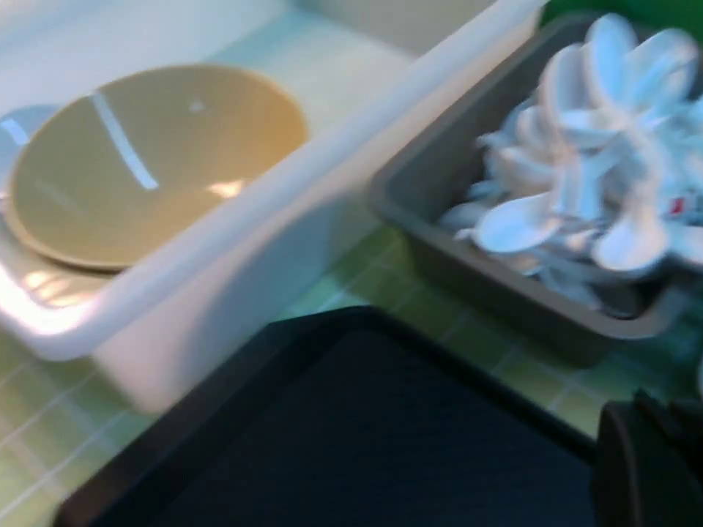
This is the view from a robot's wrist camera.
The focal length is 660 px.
(1) Which is at less depth: point 696,97 or point 267,258?
Solution: point 267,258
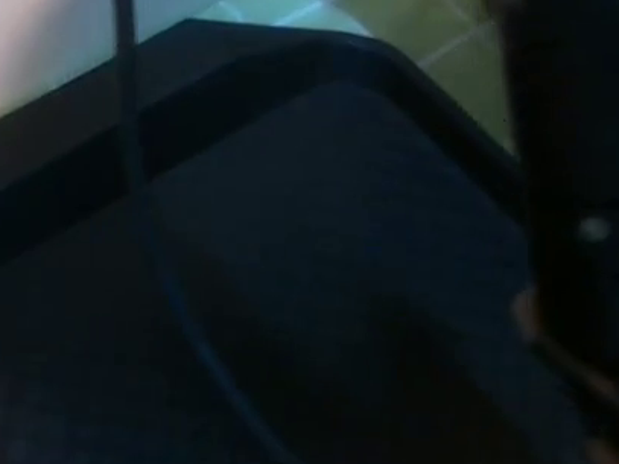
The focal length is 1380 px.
(2) Which is at less depth: point 423,451 or point 473,85?
Solution: point 423,451
